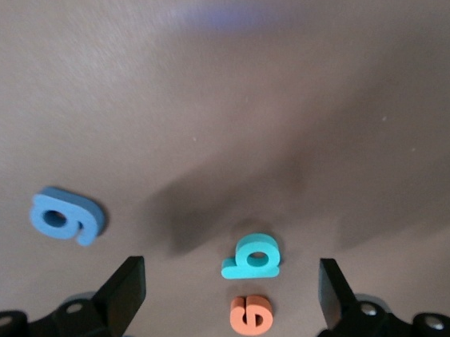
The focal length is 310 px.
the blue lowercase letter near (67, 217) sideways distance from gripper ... left: 3.3 inches
